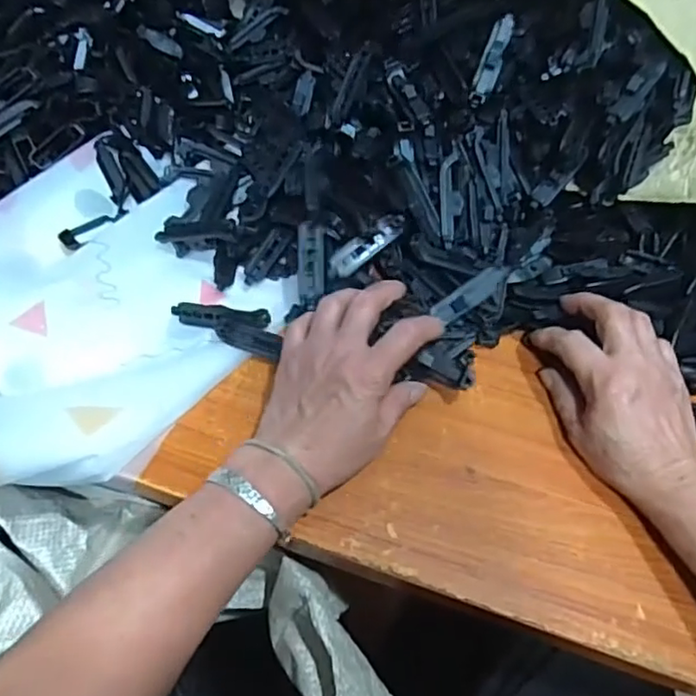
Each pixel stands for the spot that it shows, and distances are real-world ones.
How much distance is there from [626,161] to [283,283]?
0.294 m

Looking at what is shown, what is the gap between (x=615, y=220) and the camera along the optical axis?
1.729 ft

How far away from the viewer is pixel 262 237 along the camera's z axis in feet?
1.620

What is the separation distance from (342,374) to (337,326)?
38 millimetres

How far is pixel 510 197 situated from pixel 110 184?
0.346 meters

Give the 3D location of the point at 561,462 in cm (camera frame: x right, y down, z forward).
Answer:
(15.1, 8.1, 42.7)

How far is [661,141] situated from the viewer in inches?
19.42

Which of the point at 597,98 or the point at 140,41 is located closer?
the point at 597,98

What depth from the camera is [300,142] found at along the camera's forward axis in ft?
1.635

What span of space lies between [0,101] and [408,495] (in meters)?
0.469

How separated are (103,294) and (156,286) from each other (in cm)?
4.0

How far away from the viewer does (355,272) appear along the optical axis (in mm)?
457

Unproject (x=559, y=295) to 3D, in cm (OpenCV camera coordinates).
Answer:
(16.3, -4.0, 46.5)

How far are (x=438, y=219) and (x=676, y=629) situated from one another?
315mm

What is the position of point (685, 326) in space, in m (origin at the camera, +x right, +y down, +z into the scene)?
(0.250, -0.016, 0.448)

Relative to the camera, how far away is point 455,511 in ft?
1.324

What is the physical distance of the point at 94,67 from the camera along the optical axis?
1.849 feet

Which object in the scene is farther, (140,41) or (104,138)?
(140,41)

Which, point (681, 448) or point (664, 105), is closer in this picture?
point (681, 448)

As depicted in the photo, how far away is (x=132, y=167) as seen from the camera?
0.540m

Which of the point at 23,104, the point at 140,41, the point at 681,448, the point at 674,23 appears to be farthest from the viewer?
the point at 140,41

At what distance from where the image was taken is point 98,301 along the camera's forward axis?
1.499 feet

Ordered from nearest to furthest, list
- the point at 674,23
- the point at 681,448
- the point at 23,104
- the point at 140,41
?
the point at 681,448 < the point at 674,23 < the point at 23,104 < the point at 140,41
